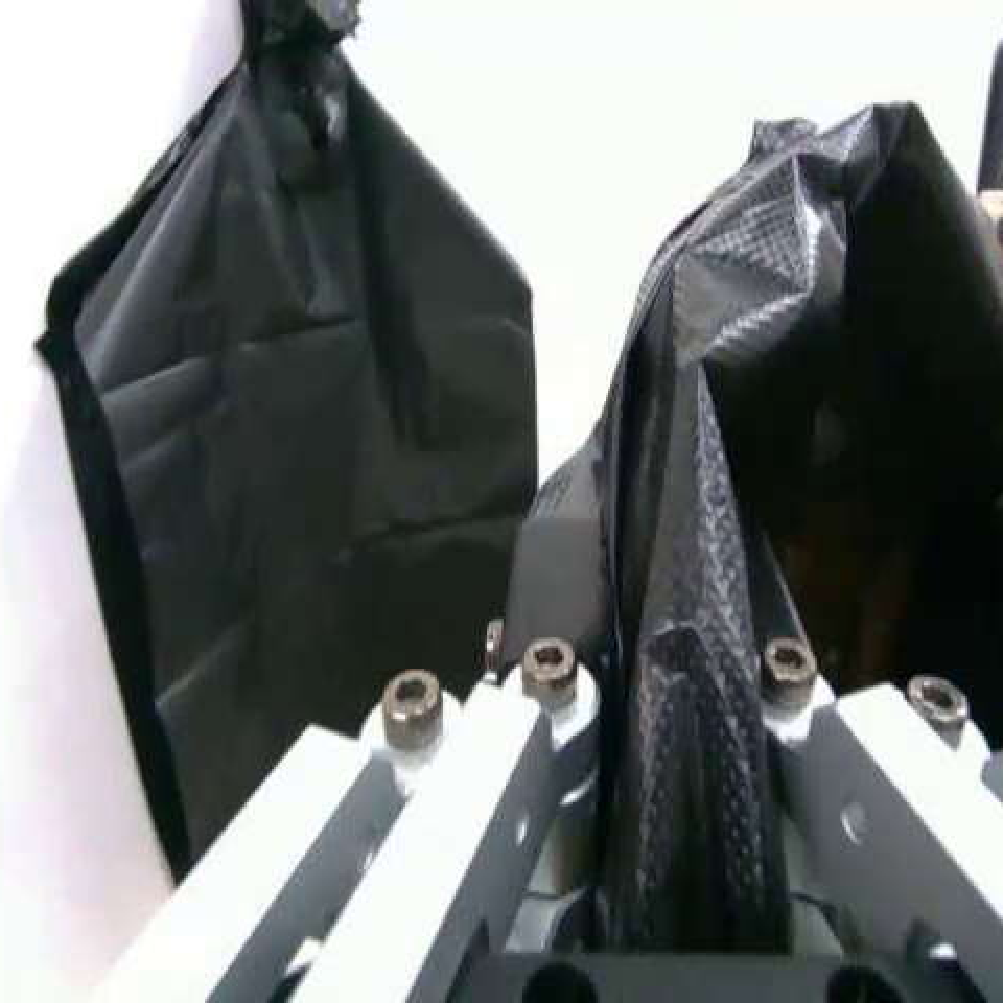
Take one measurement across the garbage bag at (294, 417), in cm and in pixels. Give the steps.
Physical size ≈ 28.2 cm
Opposite edges: (73, 470), (530, 362)
Size in the image = √((530 − 73)² + (470 − 362)²) = 470 px
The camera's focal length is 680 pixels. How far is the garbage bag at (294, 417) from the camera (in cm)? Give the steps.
Distance from the camera = focal length × physical size ÷ size in the image = 680 × 28.2 ÷ 470 = 40.8 cm
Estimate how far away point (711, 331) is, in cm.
11.1
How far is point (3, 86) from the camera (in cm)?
31.3
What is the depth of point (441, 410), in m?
0.485
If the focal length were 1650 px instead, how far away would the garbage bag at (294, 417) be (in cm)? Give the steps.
Distance from the camera = focal length × physical size ÷ size in the image = 1650 × 28.2 ÷ 470 = 99.0 cm
